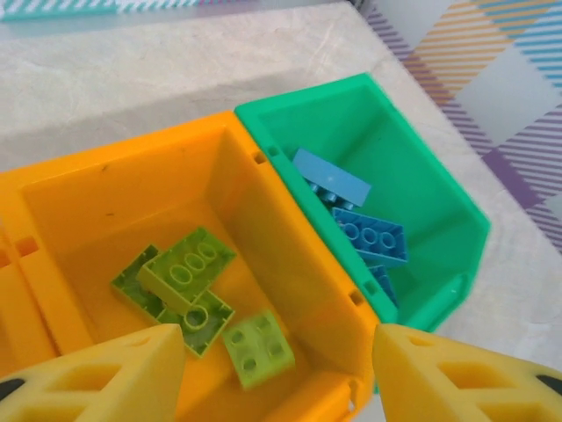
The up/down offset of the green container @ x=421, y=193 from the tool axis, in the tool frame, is 26 mm down.
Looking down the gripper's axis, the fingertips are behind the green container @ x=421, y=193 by 164 mm.
